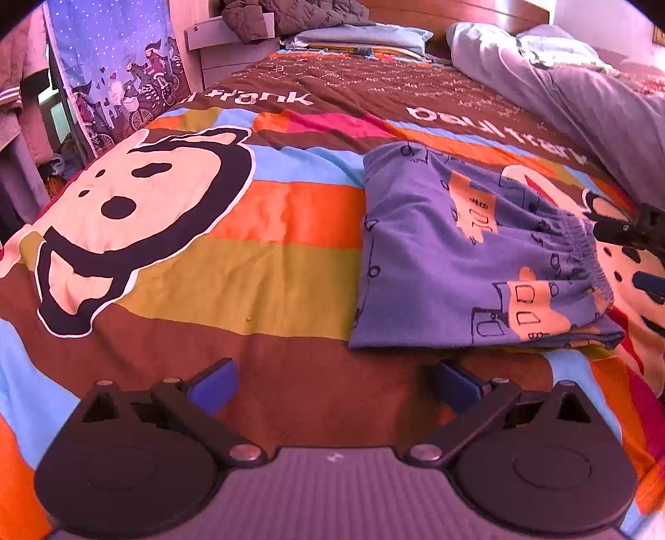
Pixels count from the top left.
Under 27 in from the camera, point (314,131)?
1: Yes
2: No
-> 1
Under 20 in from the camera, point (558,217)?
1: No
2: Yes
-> 2
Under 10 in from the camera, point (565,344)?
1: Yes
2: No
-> 1
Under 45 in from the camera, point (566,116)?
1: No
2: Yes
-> 2
